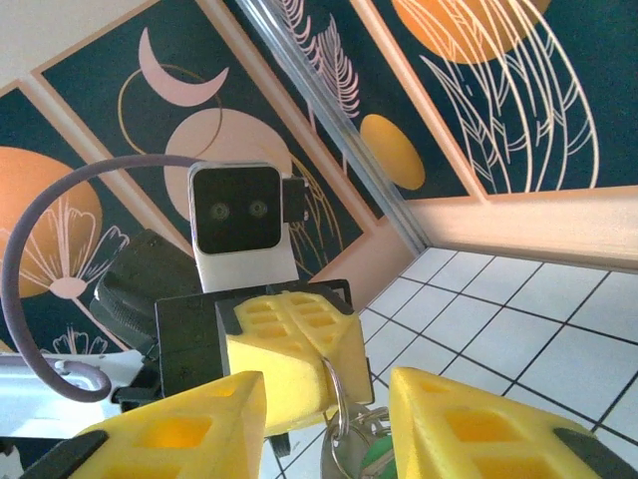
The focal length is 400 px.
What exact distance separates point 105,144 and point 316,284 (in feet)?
2.25

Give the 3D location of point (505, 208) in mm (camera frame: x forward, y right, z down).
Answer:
(626, 299, -57)

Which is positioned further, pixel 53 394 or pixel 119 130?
pixel 119 130

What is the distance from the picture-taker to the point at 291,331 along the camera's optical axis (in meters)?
0.14

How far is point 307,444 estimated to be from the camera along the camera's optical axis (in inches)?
23.67

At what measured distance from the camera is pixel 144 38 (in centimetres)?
72.3

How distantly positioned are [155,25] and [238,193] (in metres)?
0.71

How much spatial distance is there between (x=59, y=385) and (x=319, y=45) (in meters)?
0.70

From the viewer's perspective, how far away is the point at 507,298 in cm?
58.4

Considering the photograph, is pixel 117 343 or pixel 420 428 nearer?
pixel 420 428

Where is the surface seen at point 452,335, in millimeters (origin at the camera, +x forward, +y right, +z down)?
(596, 203, 140)

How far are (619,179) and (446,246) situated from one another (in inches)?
16.49

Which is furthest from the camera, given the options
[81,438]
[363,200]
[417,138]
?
[363,200]

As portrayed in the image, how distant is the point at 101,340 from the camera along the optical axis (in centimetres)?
73.6

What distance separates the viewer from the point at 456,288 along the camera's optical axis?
0.69 m

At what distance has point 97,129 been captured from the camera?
2.324ft

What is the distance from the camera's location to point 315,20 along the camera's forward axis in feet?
2.24
